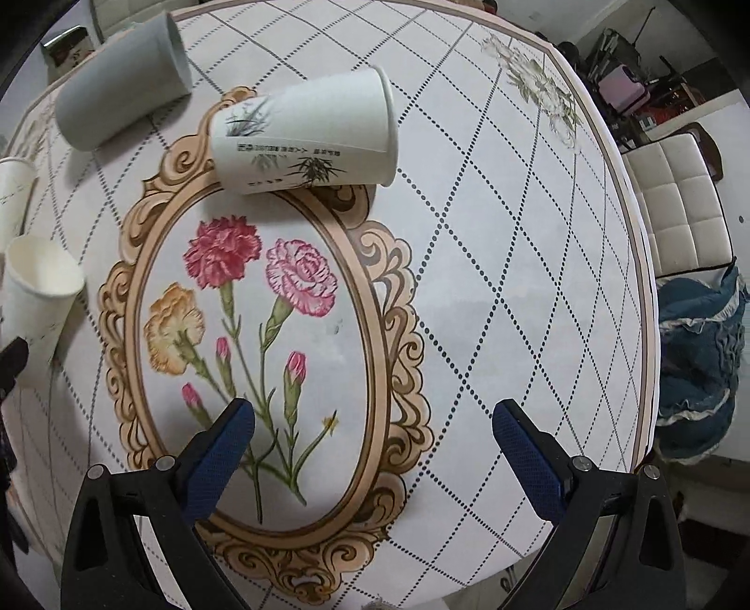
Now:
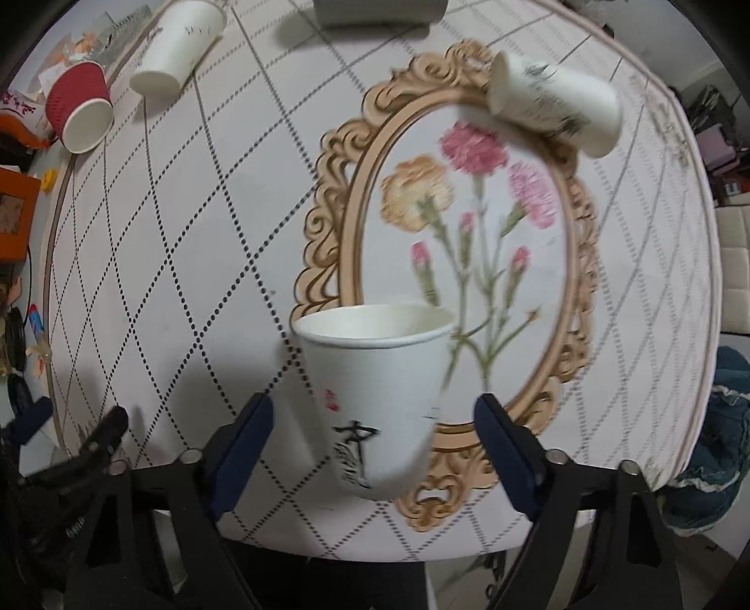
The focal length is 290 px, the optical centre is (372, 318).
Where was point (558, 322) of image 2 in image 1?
[371, 417]
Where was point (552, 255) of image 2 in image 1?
[340, 345]
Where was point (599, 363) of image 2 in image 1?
[455, 433]
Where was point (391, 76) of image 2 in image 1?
[143, 191]
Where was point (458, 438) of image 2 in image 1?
[297, 540]
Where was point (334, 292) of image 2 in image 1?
[144, 441]
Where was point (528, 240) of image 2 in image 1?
[304, 339]
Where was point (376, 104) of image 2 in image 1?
[130, 236]
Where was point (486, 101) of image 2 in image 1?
hidden
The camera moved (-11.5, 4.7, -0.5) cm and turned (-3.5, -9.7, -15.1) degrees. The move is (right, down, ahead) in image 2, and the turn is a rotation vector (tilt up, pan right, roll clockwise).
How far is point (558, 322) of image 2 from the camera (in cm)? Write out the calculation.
Match in image 1: (371, 417)
Lens distortion: too large to triangulate
Estimated depth: about 16.8 cm
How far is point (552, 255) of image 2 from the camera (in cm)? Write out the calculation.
Match in image 1: (340, 345)
Lens distortion: too large to triangulate
Estimated depth: about 16.5 cm
